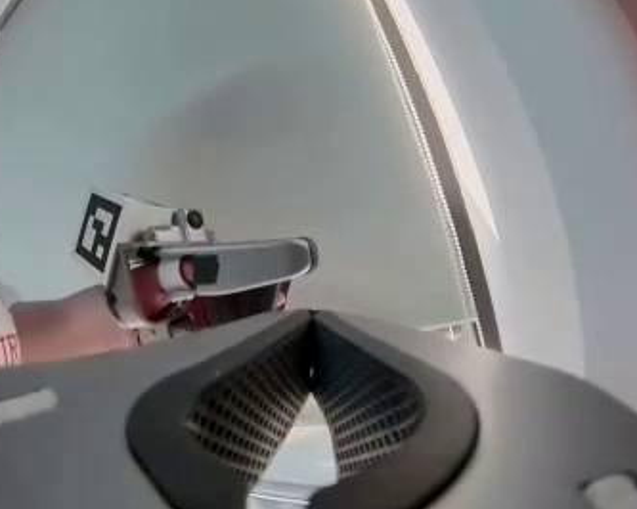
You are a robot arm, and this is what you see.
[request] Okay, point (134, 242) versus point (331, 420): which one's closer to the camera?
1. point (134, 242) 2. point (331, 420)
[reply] 2
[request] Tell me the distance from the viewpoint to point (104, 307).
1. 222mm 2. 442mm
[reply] 1
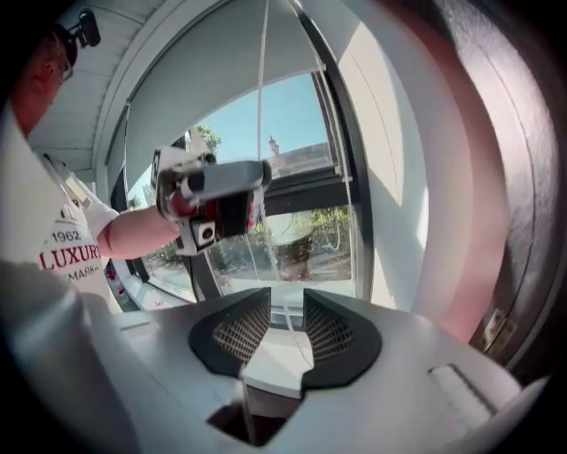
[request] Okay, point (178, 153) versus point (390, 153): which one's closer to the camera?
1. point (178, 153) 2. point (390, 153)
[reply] 1
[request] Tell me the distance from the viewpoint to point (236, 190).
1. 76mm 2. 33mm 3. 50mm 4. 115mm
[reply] 4
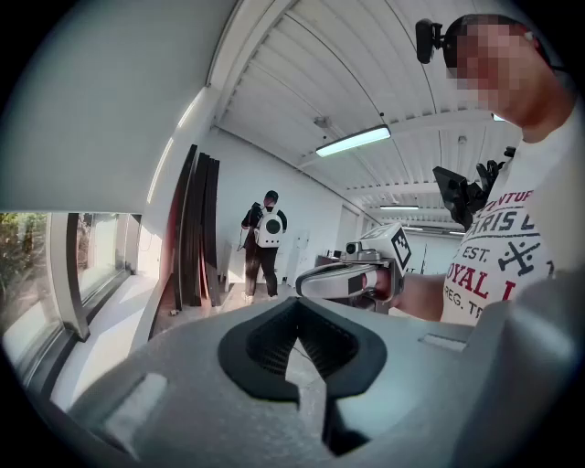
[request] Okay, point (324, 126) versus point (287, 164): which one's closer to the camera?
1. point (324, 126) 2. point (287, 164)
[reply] 1
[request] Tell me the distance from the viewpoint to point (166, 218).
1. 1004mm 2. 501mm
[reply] 1
